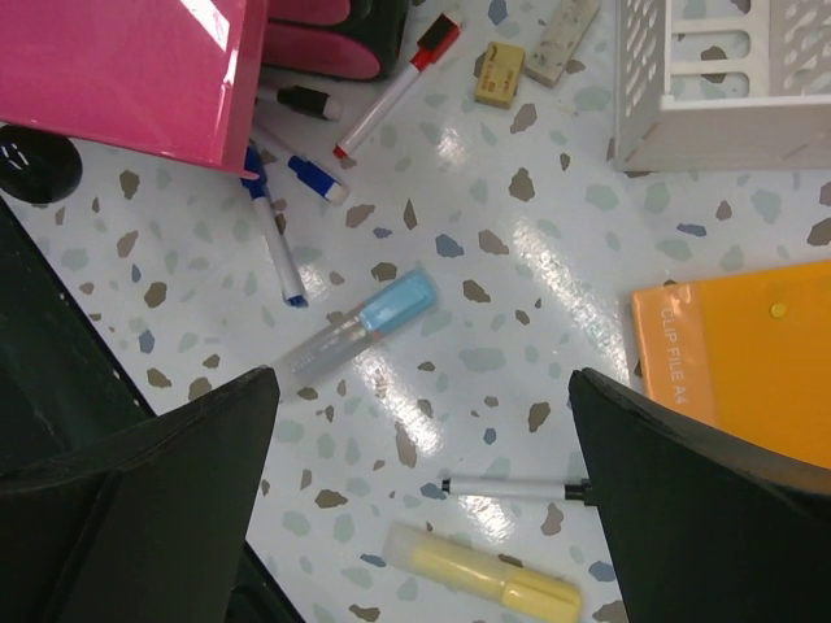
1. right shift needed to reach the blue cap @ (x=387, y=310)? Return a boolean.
false
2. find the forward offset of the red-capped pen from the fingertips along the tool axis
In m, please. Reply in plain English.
0.243 m along the approach axis.
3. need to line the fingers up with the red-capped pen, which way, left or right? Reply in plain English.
Looks like right.
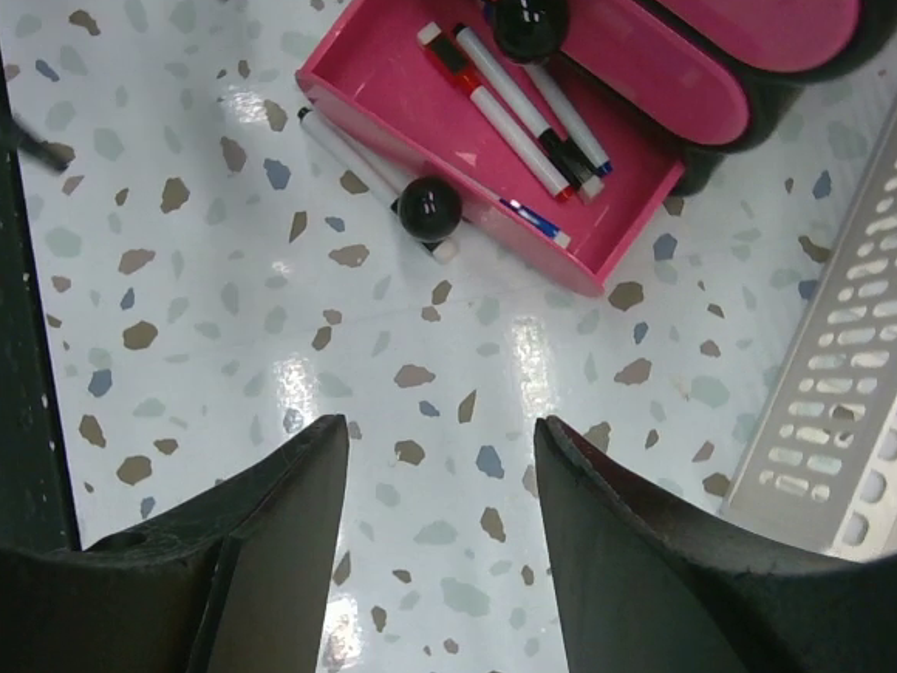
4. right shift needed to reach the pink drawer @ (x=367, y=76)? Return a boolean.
false
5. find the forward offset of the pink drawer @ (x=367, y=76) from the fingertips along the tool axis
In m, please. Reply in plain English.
0.231 m along the approach axis.
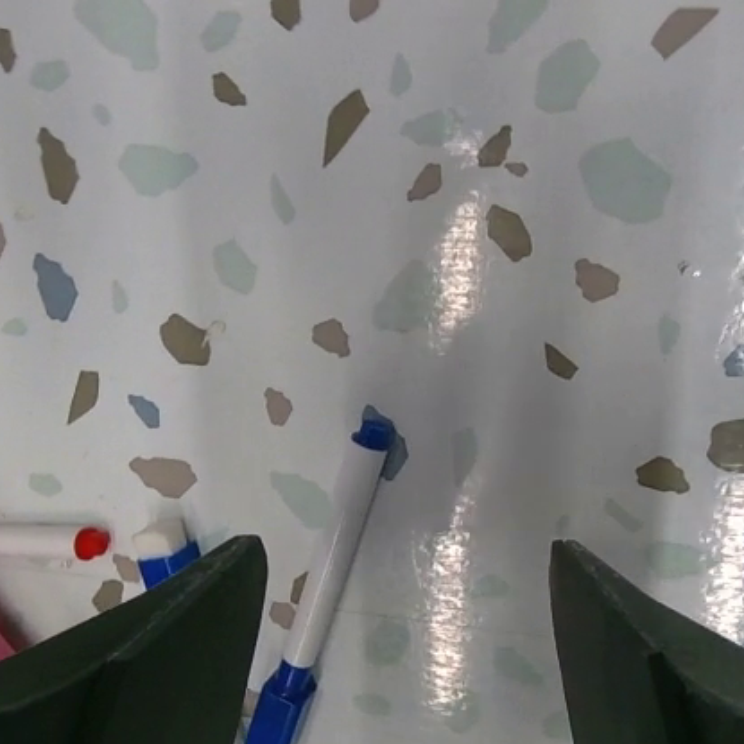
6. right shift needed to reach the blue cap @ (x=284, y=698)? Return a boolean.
false
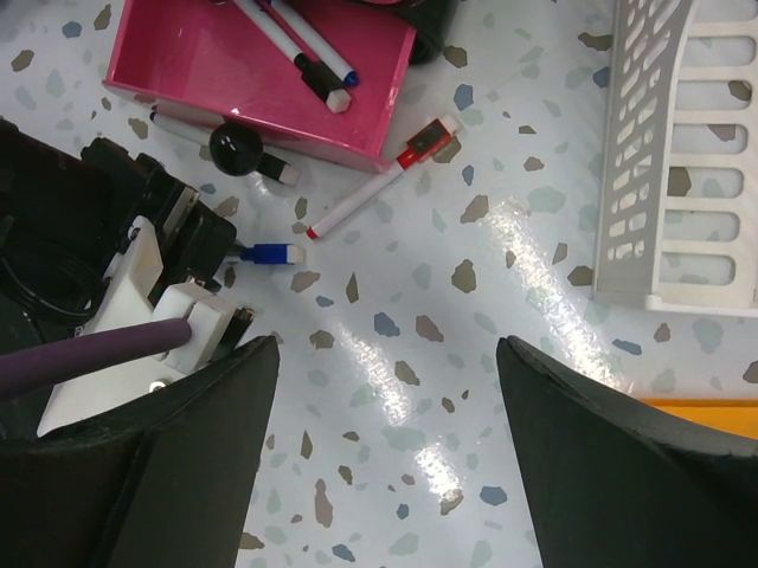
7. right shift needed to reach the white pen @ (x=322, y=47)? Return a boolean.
false
